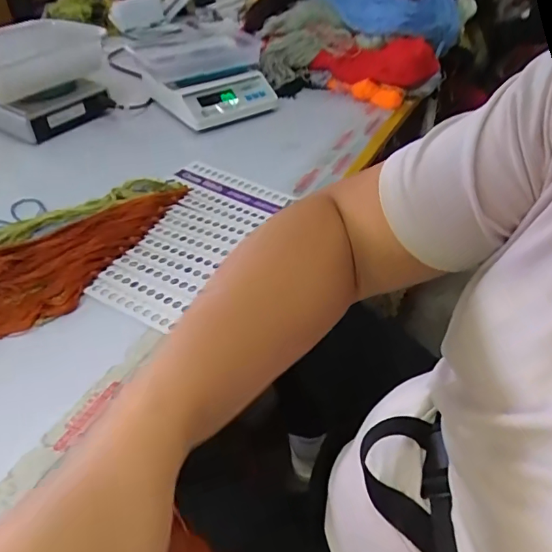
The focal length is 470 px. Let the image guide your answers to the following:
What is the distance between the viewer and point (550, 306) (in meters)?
0.229

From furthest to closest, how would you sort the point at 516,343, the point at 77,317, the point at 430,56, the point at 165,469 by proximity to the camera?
the point at 430,56
the point at 77,317
the point at 516,343
the point at 165,469

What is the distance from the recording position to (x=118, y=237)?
60.5 centimetres

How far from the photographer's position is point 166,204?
2.216ft

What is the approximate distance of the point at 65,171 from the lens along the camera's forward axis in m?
0.972

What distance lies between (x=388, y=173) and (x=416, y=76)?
0.746m

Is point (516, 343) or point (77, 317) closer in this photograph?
point (516, 343)

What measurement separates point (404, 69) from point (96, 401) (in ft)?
2.745

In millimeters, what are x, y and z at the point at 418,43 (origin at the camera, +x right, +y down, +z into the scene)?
(276, -451, 903)

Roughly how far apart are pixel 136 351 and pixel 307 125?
0.672 m

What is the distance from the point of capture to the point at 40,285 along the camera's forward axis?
546 mm

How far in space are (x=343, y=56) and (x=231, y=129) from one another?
309 mm

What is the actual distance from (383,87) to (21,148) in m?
0.711

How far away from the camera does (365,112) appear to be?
3.083 feet

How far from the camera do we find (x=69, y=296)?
1.785 feet

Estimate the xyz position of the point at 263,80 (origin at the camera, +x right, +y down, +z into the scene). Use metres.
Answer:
(-0.026, -0.396, 0.944)

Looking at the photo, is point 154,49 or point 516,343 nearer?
point 516,343

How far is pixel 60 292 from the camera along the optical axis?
1.797 feet

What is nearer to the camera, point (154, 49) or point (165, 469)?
point (165, 469)

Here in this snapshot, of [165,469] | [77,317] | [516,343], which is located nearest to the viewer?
[165,469]

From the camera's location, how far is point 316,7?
1.007 m

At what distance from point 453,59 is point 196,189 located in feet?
2.254

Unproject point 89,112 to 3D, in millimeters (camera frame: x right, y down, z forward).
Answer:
(-353, -310, 881)
